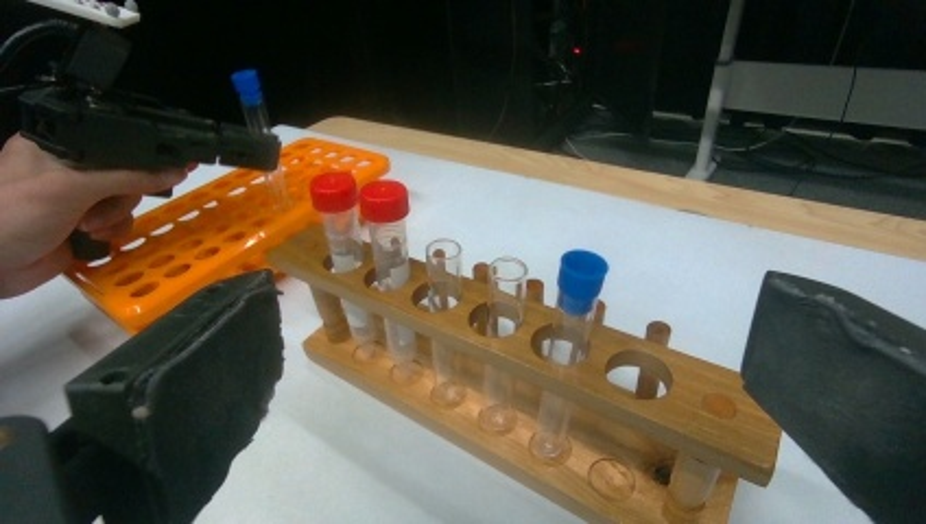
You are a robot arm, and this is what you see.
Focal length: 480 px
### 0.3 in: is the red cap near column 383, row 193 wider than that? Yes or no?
Yes.

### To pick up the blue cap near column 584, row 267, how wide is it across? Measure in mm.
Roughly 14 mm.

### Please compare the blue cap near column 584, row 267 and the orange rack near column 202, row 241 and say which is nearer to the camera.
The blue cap.

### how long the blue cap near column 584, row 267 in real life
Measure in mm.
Roughly 21 mm.

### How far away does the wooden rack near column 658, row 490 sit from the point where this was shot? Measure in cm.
Roughly 20.3 cm.

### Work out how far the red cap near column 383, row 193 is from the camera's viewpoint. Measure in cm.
Roughly 19.8 cm.

